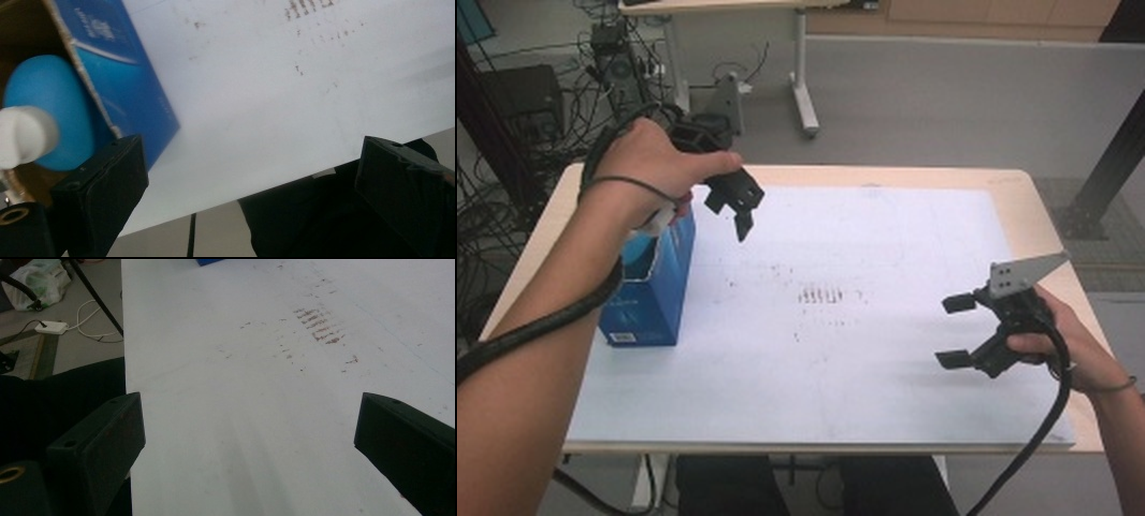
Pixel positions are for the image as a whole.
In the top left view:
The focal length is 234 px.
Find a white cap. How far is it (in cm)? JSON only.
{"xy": [45, 121], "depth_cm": 14.2}
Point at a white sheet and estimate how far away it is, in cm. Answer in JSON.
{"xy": [279, 97], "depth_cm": 32.7}
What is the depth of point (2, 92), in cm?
19.6
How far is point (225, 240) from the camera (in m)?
1.13
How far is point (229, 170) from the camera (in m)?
0.36
